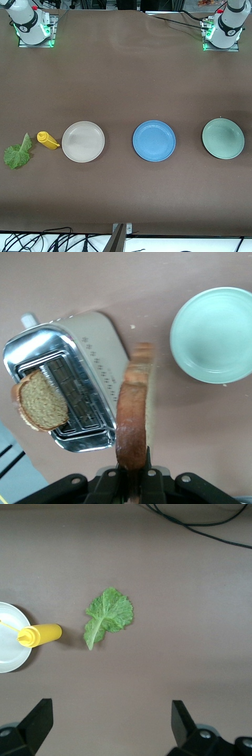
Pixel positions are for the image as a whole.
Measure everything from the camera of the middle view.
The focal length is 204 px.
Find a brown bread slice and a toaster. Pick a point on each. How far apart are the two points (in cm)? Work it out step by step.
Brown bread slice: at (132, 420), depth ~ 12.2 cm
Toaster: at (84, 373), depth ~ 32.0 cm
Difference across the image ~ 9.8 cm
Depth difference = 32.0 - 12.2 = 19.8 cm
Distance = sqrt(difference across the image**2 + depth difference**2) = sqrt(9.8**2 + 19.8**2) = 22.1 cm
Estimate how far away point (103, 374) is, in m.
0.352
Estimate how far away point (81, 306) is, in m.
0.458
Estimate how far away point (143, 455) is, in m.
0.123
